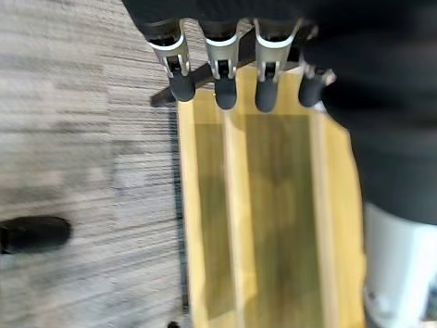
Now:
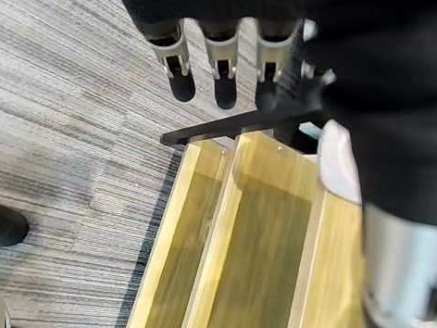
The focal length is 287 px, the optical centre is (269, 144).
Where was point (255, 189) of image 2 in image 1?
[256, 124]
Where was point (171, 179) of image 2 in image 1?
[175, 137]
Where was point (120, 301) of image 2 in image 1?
[176, 252]
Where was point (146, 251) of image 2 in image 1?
[180, 206]
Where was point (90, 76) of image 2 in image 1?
[54, 65]
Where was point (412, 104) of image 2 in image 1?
on the gripper
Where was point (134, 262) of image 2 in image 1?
[174, 219]
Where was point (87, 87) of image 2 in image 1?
[57, 77]
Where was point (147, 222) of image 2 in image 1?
[171, 183]
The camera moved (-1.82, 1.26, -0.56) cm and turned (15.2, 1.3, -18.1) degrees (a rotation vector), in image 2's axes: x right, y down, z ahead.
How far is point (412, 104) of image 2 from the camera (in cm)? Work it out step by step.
Match in image 1: it moves with the camera, so can't triangulate
Estimated depth ≈ 5.9 cm
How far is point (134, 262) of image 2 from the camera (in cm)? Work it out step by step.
Match in image 1: (174, 219)
Lens distortion: small
Corrected for the turn = (174, 219) rotated by (-15.2, -1.3, 18.1) degrees = (124, 268)
Shift in x = 124 - 134 = -10 px
Pixels from centre = 124 - 269 = -145 px
Depth = (focal length · move right - pixels from centre · move ahead) / shift = (287 · (-1.82) - (-145) · (-0.56)) / (-10) = (-522.34 - 81.2) / (-10) = -603.54 / (-10) = 60.4 cm
